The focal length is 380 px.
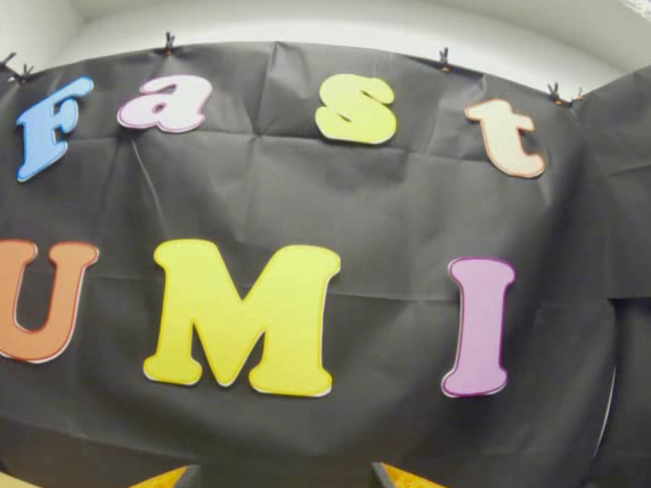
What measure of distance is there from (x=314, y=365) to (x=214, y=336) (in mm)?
189

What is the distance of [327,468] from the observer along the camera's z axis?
0.543 meters

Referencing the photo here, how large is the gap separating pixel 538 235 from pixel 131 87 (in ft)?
3.653

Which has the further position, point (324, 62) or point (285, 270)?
point (324, 62)

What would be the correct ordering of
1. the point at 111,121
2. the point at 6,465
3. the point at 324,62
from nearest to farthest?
the point at 6,465
the point at 111,121
the point at 324,62

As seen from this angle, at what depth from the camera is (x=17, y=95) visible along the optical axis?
0.771m

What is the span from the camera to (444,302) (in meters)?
0.679

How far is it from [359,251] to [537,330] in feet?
1.428

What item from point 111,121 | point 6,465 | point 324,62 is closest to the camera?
point 6,465

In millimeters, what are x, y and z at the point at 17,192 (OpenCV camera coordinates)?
(-741, -198, 659)

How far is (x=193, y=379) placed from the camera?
576mm

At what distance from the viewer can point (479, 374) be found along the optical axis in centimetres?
62.6

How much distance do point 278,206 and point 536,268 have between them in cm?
58.4

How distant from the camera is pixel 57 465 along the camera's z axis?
0.450 metres

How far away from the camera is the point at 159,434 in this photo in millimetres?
523

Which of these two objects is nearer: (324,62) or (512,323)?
(512,323)

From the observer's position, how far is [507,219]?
0.774m

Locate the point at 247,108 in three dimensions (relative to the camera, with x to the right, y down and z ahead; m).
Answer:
(-0.176, -0.386, 0.833)

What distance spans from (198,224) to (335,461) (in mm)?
580

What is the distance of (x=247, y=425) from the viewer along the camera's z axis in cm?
55.3

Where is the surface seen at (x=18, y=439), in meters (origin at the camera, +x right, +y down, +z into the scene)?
(-0.641, 0.428, 0.446)

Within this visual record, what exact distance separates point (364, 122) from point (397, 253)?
39.4cm

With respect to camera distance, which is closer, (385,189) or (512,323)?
(512,323)
